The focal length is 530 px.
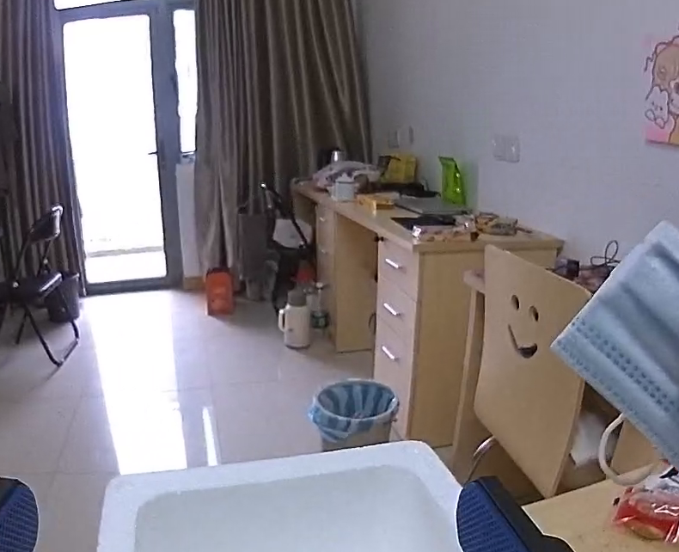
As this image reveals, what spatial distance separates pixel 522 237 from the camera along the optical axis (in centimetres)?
170.6

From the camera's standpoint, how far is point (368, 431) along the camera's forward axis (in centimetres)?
149.5

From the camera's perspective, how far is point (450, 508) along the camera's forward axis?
0.741ft

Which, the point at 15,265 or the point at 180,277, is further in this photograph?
the point at 180,277

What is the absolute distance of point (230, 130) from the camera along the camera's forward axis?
10.644 feet

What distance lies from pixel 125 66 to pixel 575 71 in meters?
2.810

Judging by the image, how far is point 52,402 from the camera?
76.90 inches

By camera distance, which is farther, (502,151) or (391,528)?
(502,151)

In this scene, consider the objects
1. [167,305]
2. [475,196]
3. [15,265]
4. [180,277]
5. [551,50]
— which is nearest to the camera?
[551,50]

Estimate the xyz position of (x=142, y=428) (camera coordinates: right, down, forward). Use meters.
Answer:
(-0.737, 0.575, 1.840)

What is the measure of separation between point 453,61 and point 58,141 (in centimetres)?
244.2

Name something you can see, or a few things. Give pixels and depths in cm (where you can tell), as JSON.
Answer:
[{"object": "bin", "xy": [354, 411]}, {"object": "mask", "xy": [663, 368], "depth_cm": 12.0}]

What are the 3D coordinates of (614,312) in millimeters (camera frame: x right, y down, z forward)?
(76, 8, 130)

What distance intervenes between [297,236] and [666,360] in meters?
2.815

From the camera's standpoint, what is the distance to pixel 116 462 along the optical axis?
1.608m

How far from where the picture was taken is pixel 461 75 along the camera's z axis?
225.4cm

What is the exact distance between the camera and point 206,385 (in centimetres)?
221.4

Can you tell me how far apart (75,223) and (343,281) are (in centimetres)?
191.8
